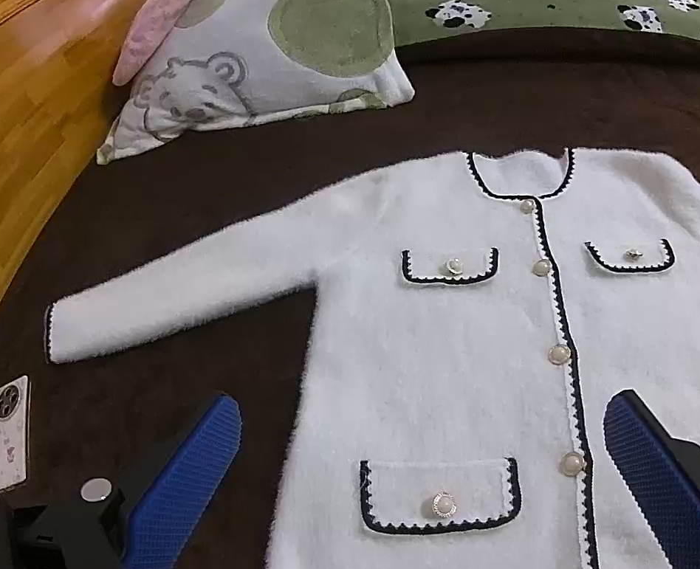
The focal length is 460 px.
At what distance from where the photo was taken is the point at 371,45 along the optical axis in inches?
30.14

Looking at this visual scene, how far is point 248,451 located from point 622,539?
0.335 meters

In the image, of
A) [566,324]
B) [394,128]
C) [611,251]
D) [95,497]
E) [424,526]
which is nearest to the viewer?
[95,497]

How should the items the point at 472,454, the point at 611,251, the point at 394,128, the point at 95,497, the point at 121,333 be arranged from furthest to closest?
the point at 394,128 > the point at 121,333 > the point at 611,251 > the point at 472,454 > the point at 95,497

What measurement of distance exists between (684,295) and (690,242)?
0.300ft

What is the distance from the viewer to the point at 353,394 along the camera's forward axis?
410 millimetres

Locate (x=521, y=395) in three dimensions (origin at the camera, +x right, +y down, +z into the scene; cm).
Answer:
(15.1, 10.1, 37.8)

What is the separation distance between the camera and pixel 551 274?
18.02 inches

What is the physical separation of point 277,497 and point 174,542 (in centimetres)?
32.0

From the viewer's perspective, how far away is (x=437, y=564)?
29.7 cm

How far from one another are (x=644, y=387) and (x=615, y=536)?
147 millimetres

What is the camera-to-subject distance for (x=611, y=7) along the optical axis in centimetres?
70.5

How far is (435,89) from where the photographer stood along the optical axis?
2.565 feet

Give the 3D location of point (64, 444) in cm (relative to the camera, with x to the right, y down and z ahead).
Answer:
(-34.2, 18.6, 43.4)

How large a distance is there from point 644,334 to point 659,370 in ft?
0.143

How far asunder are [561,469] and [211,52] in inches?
34.52

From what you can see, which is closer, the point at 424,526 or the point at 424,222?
the point at 424,526

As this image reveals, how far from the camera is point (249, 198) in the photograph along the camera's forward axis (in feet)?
2.178

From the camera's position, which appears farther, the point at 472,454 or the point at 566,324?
the point at 566,324

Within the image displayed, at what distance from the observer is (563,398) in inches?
14.36

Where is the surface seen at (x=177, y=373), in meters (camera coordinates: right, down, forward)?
(-0.195, 0.099, 0.477)

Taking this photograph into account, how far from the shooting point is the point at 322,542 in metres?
0.323

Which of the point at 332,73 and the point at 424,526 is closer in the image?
the point at 424,526
